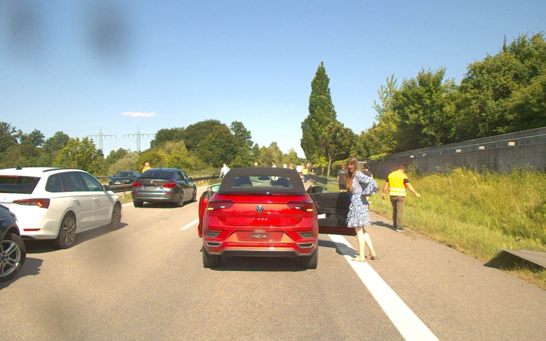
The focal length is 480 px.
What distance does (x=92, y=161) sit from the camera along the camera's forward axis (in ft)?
239

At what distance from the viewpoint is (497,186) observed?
1644cm

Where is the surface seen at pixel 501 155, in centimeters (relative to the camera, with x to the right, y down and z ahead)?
(889, -56, 1838)

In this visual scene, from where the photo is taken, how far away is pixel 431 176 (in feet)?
77.8

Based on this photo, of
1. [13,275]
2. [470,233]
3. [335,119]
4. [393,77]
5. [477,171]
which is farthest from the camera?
[335,119]

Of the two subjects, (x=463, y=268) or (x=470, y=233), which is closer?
(x=463, y=268)

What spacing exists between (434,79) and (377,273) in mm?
24734

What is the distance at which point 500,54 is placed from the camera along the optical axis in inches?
873

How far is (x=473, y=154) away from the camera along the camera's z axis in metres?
21.0

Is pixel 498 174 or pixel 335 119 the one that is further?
pixel 335 119

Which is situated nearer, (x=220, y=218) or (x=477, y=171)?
(x=220, y=218)

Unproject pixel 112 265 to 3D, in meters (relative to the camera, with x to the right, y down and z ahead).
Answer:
(-2.51, 1.42, 7.52)

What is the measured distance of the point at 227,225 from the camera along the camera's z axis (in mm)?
6868

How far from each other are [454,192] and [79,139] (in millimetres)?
63313

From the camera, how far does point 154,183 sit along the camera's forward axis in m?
17.9

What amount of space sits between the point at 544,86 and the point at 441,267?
41.1 feet

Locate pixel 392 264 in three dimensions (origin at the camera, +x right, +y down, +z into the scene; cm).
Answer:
(194, 146, 770)

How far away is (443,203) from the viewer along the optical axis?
704 inches

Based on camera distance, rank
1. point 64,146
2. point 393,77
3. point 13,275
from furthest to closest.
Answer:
point 64,146 > point 393,77 > point 13,275

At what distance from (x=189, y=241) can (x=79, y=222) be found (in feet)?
7.17

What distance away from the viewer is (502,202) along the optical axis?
14119 millimetres

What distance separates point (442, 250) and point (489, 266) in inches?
57.1

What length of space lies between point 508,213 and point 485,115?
1110 cm
